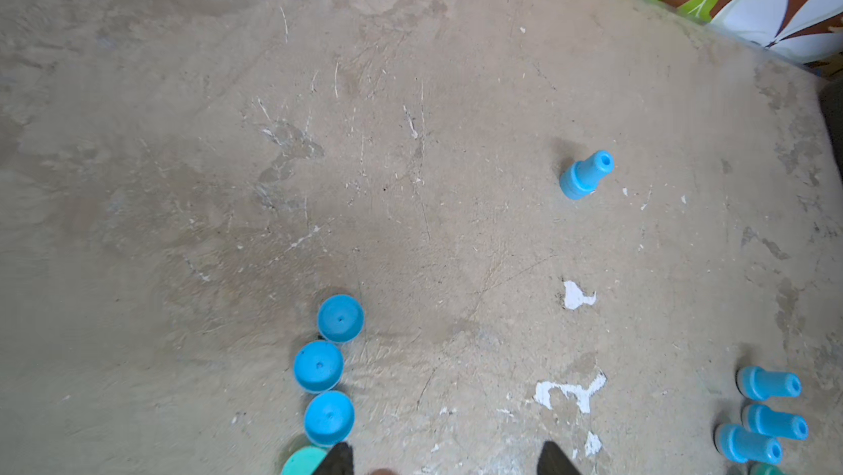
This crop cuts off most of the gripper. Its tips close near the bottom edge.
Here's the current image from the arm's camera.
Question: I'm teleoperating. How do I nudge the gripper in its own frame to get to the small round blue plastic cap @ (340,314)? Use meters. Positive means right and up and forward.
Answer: -0.064, -0.024, 0.105

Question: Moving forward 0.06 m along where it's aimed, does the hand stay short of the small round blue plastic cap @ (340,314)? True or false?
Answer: true

